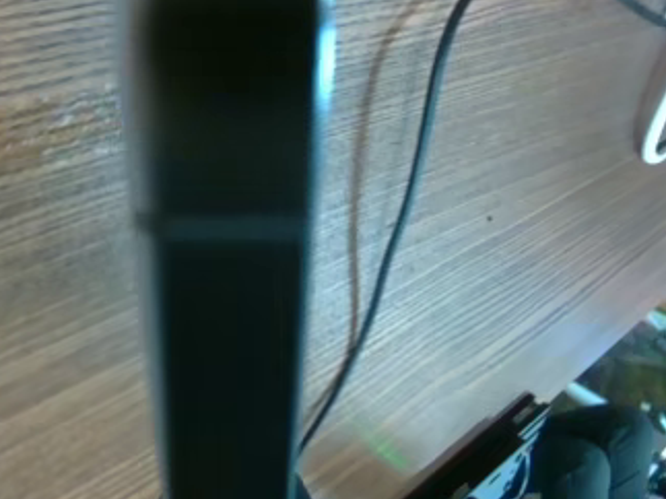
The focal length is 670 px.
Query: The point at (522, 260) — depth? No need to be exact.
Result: 43 cm or so.
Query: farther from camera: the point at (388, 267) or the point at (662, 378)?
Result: Farther: the point at (662, 378)
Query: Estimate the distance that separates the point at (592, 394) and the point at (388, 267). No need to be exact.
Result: About 190 cm, straight-line.
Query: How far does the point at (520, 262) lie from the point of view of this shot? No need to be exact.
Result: It's 42 cm away.
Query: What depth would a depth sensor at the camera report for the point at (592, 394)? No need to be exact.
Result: The point at (592, 394) sits about 201 cm away.
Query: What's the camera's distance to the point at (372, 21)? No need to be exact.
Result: Looks like 22 cm.
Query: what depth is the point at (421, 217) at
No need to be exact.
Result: Roughly 31 cm from the viewpoint.
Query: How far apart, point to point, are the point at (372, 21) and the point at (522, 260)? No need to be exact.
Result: My estimate is 24 cm.
